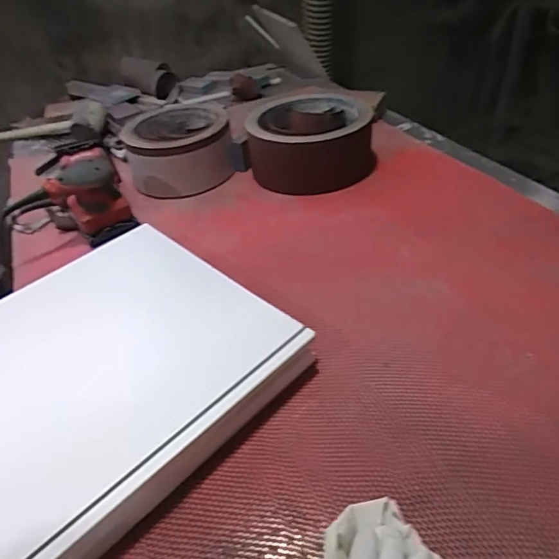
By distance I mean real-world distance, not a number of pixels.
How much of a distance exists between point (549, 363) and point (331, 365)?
270mm

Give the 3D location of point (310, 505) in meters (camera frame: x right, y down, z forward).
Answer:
(0.032, 0.234, 0.462)

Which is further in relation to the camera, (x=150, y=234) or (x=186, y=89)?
(x=186, y=89)

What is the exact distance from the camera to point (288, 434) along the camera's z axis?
1.688ft

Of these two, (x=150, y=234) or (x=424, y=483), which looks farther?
(x=150, y=234)

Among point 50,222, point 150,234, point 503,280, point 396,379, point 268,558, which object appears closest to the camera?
point 268,558

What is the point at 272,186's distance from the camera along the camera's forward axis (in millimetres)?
961

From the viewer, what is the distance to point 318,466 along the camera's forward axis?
19.23 inches

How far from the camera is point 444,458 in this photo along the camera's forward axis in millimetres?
478

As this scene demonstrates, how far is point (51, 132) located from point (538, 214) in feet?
4.12

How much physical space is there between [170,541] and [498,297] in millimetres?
515

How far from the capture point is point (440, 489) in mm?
458

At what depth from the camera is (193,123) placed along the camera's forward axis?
3.141 feet

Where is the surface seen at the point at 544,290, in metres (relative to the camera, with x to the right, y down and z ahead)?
(0.391, 0.017, 0.658)

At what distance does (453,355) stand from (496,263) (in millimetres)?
205

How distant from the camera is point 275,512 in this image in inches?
18.18

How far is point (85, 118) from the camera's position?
116.7 cm

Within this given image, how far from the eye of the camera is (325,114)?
0.94 meters

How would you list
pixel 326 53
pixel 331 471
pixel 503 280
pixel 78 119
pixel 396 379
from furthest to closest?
1. pixel 326 53
2. pixel 78 119
3. pixel 503 280
4. pixel 396 379
5. pixel 331 471

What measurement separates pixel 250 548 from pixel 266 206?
0.61m

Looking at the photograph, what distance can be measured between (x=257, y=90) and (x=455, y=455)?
1.29 m

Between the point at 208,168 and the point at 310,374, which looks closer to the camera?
the point at 310,374

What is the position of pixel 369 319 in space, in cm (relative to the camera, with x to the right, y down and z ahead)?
(12.7, 5.6, 63.0)
